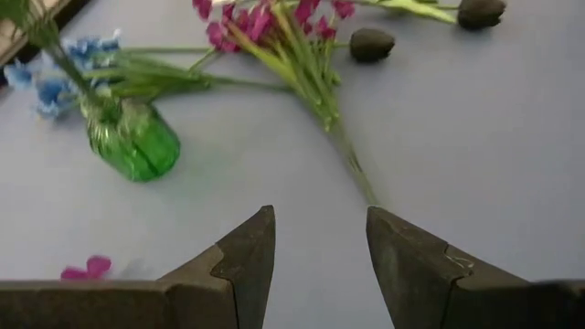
Q: would 60 centimetres of forward travel leave the gripper short of the dark bud @ (370,41)
A: no
Q: Check whether the end effector's approach axis comes within 5 centimetres of the dark bud @ (370,41).
A: no
